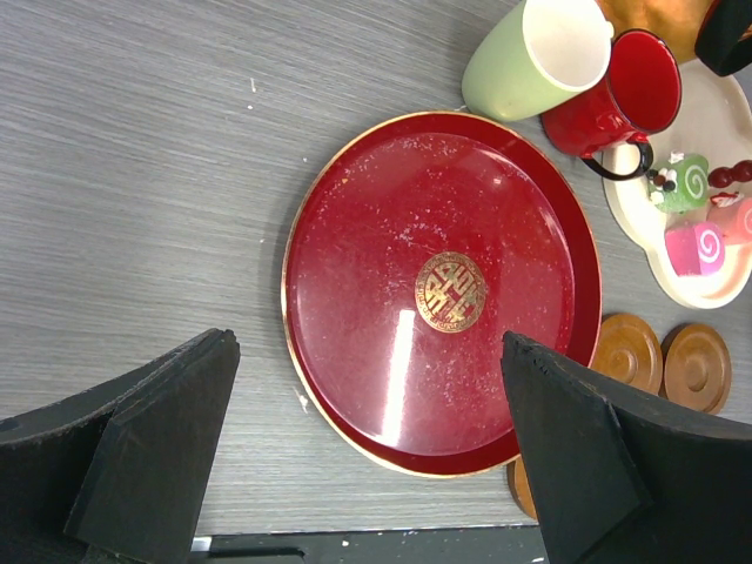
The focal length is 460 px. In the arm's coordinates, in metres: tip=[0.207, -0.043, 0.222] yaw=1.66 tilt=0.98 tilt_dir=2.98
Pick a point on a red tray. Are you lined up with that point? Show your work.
Red tray: pixel (440, 237)
Going straight down, the gripper lands at: (269, 323)
Error right in the picture: about 0.143 m
Error up in the picture: about 0.073 m
Picture right, in the arm's axes = (cos(yaw), sin(yaw)) = (cos(1.66), sin(1.66)) = (-0.089, 0.996)
Picture up, in the arm's axes = (-sin(yaw), cos(yaw)) = (-0.996, -0.089)
Move = error right * picture right + error up * picture up = 0.143 * (-0.089, 0.996) + 0.073 * (-0.996, -0.089) = (-0.085, 0.136) m
Target = tip + move = (0.207, -0.043) + (-0.085, 0.136) = (0.122, 0.093) m
Distance to move = sqrt((-0.085)^2 + 0.136^2) = 0.160 m
Lined up (within 0.02 m)? 0.160 >= 0.02, so no
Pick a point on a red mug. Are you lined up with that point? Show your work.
Red mug: pixel (632, 105)
Going straight down, the gripper lands at: (269, 323)
Error right in the picture: about 0.320 m
Error up in the picture: about 0.200 m
Picture right, in the arm's axes = (cos(yaw), sin(yaw)) = (cos(1.66), sin(1.66)) = (-0.089, 0.996)
Picture up, in the arm's axes = (-sin(yaw), cos(yaw)) = (-0.996, -0.089)
Move = error right * picture right + error up * picture up = 0.320 * (-0.089, 0.996) + 0.200 * (-0.996, -0.089) = (-0.228, 0.301) m
Target = tip + move = (0.207, -0.043) + (-0.228, 0.301) = (-0.021, 0.258) m
Distance to move = sqrt((-0.228)^2 + 0.301^2) = 0.378 m
Lined up (within 0.02 m)? 0.378 >= 0.02, so no
